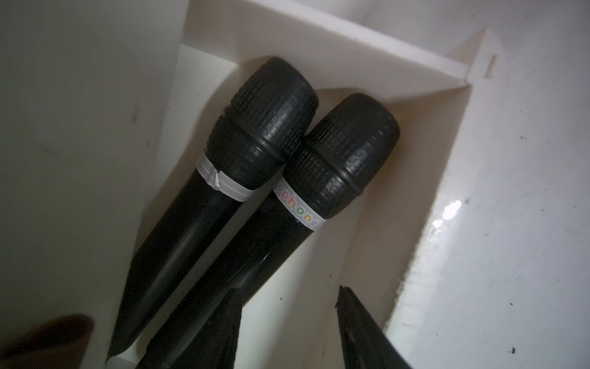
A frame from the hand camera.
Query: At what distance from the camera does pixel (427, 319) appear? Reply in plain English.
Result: I'd say 16.5 cm.
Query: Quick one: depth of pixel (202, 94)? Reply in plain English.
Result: Depth: 14.7 cm.
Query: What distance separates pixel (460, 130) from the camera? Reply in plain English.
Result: Its depth is about 8.1 cm.
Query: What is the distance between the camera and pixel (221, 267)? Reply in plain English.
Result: It's roughly 12.0 cm from the lens.
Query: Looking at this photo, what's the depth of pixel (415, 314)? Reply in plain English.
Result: 8.5 cm.
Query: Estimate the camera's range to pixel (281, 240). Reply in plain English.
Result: Approximately 11.3 cm.
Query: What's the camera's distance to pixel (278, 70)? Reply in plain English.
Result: Approximately 10.2 cm.
